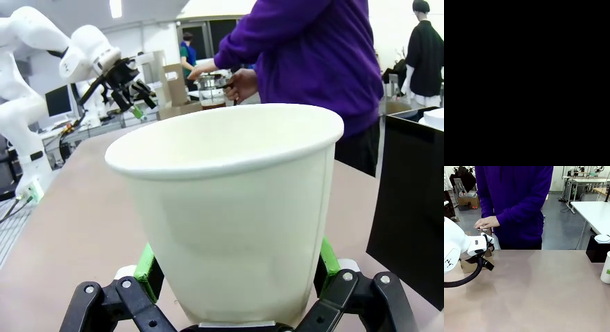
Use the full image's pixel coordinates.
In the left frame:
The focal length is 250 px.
| the white paper cup near x=236, y=208 camera distance | 64 mm |
| nearer of point x=119, y=14 and point x=56, y=178 | point x=56, y=178 |
| distance camera to point x=120, y=254 | 279 mm |
